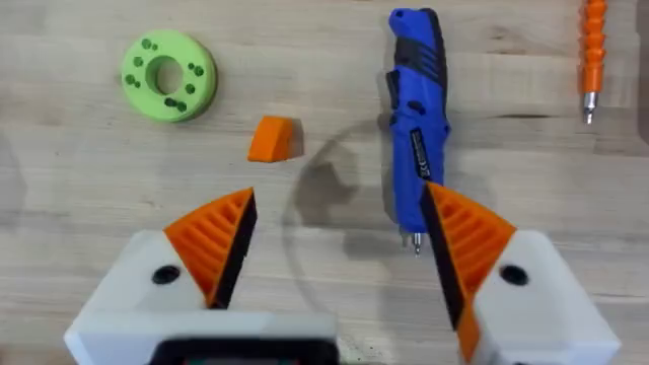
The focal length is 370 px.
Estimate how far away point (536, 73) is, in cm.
35.5
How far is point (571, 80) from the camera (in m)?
0.354
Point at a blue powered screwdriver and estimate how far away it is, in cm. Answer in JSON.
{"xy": [418, 80], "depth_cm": 32.6}
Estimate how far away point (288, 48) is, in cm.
36.8
